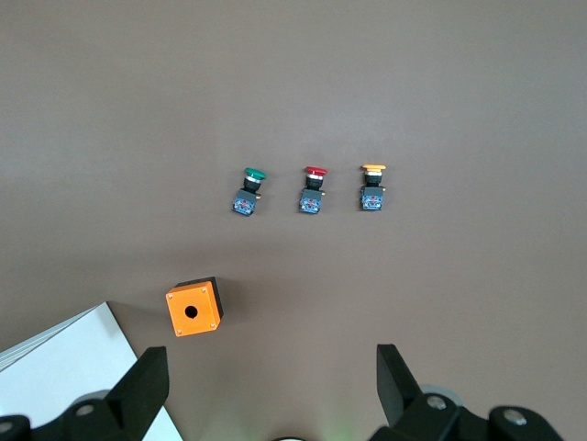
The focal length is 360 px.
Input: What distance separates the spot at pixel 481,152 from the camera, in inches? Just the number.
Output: 24.4
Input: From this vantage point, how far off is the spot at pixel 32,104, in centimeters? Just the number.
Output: 61.6
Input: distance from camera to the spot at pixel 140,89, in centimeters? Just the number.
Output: 61.2
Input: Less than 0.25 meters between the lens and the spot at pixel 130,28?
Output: no
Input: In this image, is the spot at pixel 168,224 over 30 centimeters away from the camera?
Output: yes
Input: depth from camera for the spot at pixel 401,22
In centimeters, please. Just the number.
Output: 59.4
